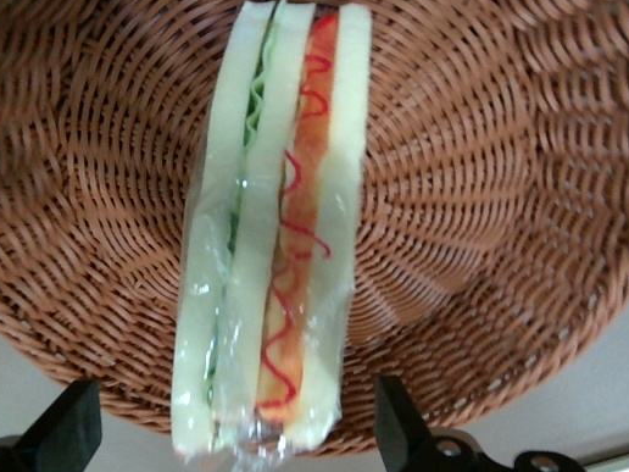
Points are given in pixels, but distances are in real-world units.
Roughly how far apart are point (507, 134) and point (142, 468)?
353mm

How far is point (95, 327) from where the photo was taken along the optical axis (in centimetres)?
23.8

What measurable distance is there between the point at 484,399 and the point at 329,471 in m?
0.186

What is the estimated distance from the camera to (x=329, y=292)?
146 millimetres

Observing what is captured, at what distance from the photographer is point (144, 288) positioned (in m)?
0.251

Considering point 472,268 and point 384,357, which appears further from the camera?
point 384,357

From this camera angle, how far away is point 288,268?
145 mm

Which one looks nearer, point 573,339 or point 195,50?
point 195,50

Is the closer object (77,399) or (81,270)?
(77,399)

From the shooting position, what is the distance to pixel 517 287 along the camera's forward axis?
0.237m

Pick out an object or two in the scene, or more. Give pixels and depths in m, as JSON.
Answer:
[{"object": "sandwich", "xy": [283, 216], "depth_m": 0.148}, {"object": "basket", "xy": [490, 179], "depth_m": 0.218}]

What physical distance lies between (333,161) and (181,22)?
8.6 centimetres

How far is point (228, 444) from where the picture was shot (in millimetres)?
138

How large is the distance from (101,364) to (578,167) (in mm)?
242

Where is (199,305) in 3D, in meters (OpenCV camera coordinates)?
(-0.035, 0.021, 0.142)

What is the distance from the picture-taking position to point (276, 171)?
15.1 cm

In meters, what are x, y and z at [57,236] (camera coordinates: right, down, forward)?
(-0.122, 0.000, 0.220)

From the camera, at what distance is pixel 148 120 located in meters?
0.202
